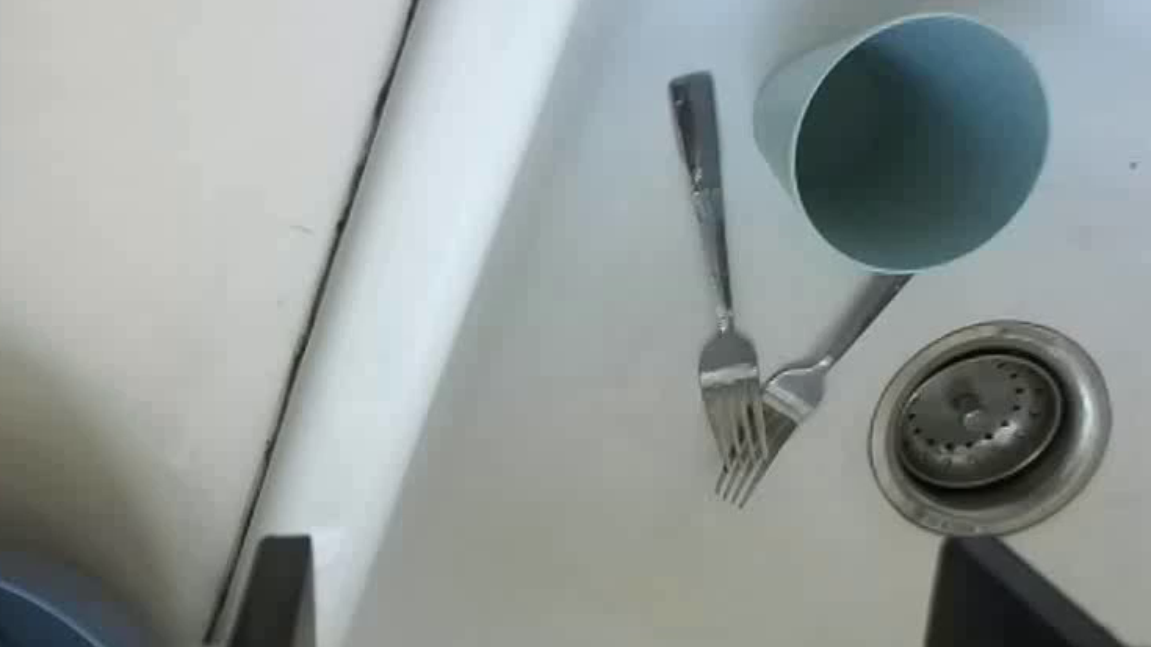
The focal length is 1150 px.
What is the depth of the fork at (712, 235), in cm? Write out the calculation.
Real size ≈ 19.8 cm
Opposite edges: (694, 72), (741, 480)
Apparent size = sqrt((741 - 694)^2 + (480 - 72)^2) = 411 px
Distance from the camera = focal length * real size / apparent size = 1150 * 19.8 / 411 = 55.4 cm
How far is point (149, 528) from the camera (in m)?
0.41
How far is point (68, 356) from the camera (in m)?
0.39
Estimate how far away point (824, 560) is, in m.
0.59
